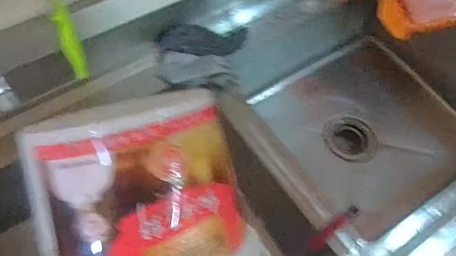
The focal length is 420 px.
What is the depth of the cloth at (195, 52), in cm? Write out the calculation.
Edge pixels: (154, 38), (247, 38)
Real span ≈ 16.6 cm
Span in the image = 247 − 154 = 93 px
Distance from the camera = focal length × real span / span in the image = 420 × 16.6 / 93 = 75.0 cm
